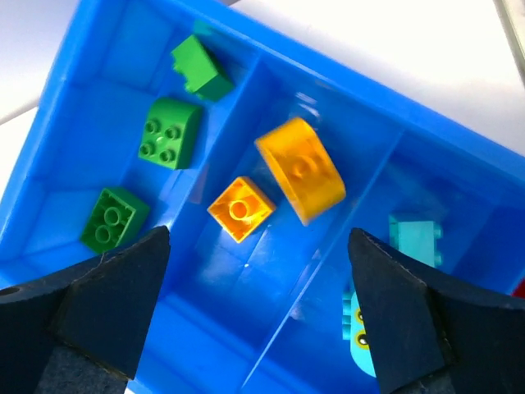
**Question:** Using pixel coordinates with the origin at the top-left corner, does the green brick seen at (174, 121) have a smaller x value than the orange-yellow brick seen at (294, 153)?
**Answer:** Yes.

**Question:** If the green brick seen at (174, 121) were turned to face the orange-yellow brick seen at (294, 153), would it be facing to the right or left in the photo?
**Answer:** Right.

